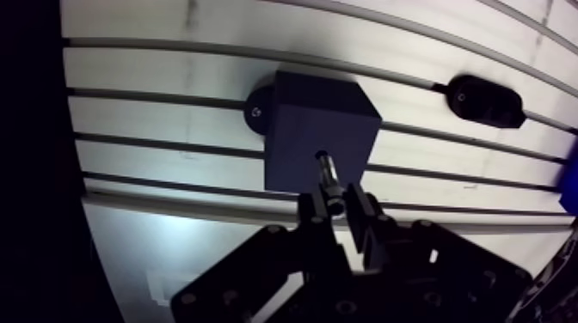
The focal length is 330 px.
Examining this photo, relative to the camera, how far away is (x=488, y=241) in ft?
1.338

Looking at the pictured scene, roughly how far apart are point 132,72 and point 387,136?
248 mm

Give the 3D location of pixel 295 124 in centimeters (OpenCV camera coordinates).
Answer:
(1.3, -2.8, 22.5)

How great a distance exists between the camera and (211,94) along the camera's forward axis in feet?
0.925

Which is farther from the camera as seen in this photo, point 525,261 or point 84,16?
point 525,261

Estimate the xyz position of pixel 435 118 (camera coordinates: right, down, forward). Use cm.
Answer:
(16.1, -4.8, 30.5)

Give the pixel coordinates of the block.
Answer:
[316, 129]

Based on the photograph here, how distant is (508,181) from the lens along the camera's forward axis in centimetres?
36.8

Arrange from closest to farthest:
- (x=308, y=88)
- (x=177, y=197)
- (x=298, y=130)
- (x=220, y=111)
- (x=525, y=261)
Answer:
1. (x=298, y=130)
2. (x=308, y=88)
3. (x=220, y=111)
4. (x=177, y=197)
5. (x=525, y=261)

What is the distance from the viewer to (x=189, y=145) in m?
0.317

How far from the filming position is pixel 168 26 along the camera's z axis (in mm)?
244

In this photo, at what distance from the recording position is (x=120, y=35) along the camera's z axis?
244 mm

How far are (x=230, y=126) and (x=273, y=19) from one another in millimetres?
106

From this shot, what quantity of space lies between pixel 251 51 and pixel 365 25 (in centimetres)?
10.0

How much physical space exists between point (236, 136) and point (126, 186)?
0.140 m

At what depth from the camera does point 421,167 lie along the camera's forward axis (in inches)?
13.31

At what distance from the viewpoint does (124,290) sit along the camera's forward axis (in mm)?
430

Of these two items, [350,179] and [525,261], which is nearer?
[350,179]
